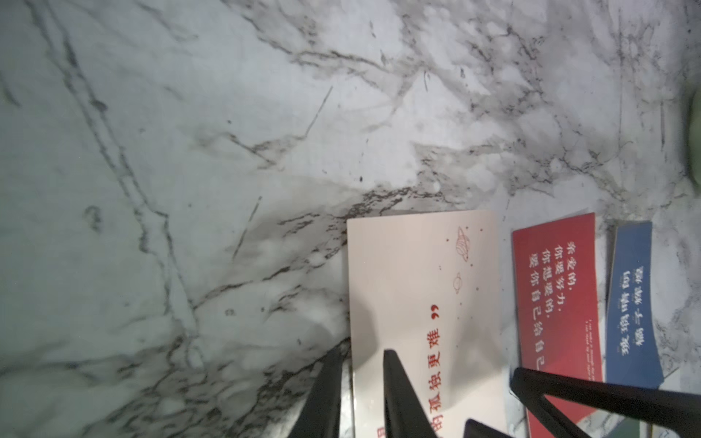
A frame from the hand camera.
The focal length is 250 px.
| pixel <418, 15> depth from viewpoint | 103 millimeters |
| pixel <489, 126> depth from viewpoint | 124 millimeters |
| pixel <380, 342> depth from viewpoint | 96 millimeters |
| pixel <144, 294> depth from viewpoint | 66 millimeters |
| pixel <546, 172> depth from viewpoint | 146 millimeters |
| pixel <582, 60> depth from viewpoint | 161 millimeters |
